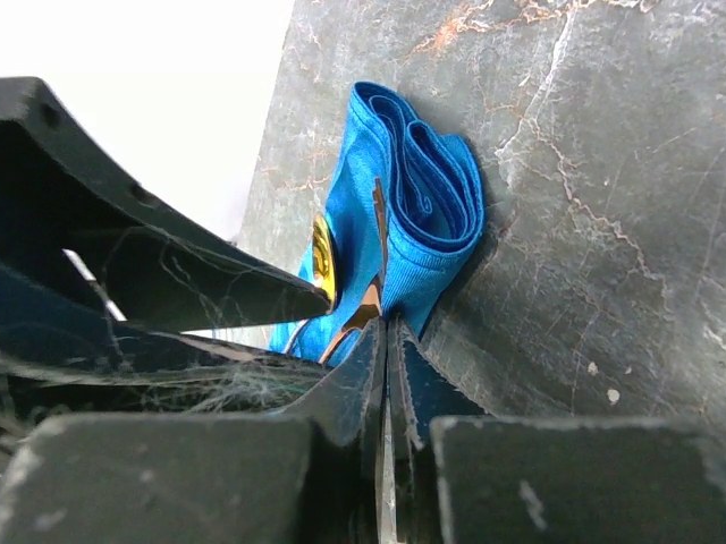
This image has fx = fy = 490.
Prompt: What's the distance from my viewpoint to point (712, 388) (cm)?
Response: 7.9 centimeters

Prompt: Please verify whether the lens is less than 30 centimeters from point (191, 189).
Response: no

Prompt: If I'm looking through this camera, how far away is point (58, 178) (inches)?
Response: 5.4 inches

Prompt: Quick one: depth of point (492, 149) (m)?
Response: 0.141 meters

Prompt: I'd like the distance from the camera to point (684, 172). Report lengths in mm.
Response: 88 millimeters

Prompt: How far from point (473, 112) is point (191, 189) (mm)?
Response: 464 millimeters

